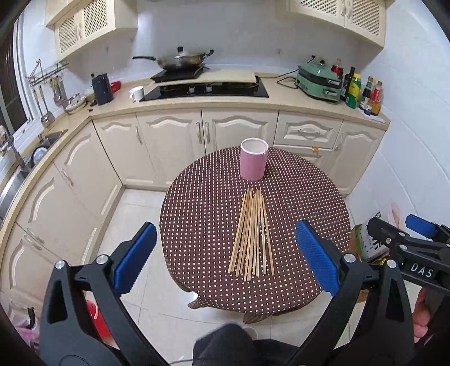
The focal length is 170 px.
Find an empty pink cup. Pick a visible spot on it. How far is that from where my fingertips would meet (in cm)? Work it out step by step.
Where the fingertips would meet: at (225, 219), depth: about 13.1 cm
Empty pink cup: at (254, 162), depth: about 50.6 cm
Ahead = object depth - fingertip depth = 50.6 - 13.1 = 37.5 cm
Right of the fingertips: about 8.3 cm
Down from the fingertips: about -6.8 cm
Straight-line distance = sqrt(ahead^2 + right^2 + down^2) = sqrt(37.5^2 + 8.3^2 + (-6.8)^2) = 39.0 cm
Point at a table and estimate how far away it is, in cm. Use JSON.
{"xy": [304, 203], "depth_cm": 47.2}
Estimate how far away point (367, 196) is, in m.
0.987
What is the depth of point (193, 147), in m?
1.030
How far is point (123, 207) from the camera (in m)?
1.276
